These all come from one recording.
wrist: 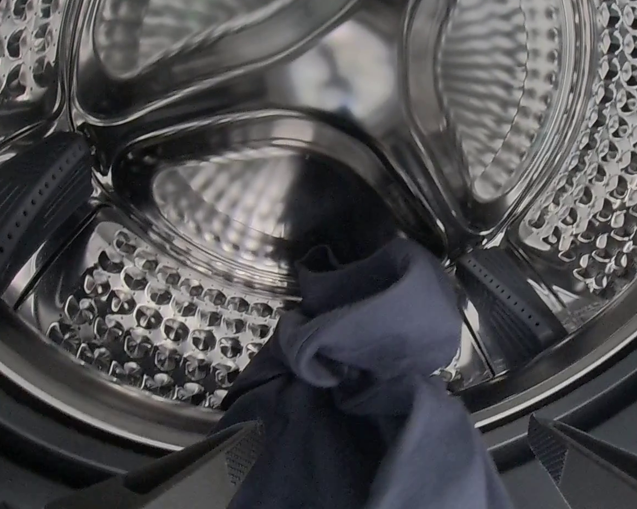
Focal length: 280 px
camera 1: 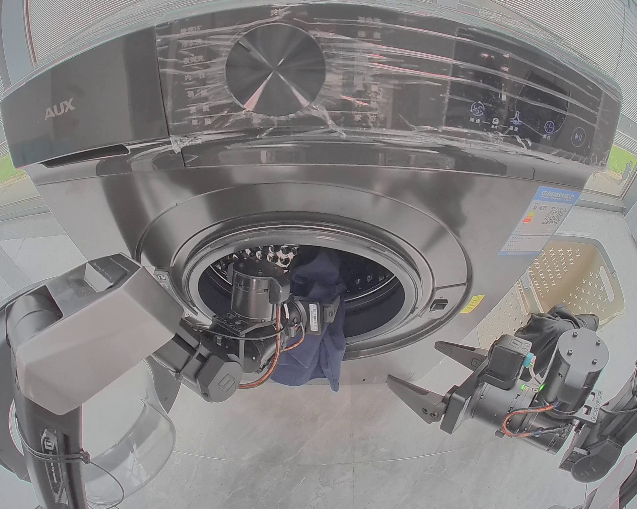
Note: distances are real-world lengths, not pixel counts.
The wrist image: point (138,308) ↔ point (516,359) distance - 0.334 m
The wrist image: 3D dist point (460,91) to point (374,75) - 0.078 m
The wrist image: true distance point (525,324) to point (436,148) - 0.174 m
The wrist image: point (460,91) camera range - 0.207 m
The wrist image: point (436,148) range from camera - 0.234 m
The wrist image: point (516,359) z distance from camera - 0.187 m
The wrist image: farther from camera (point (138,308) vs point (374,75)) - Point (138,308)
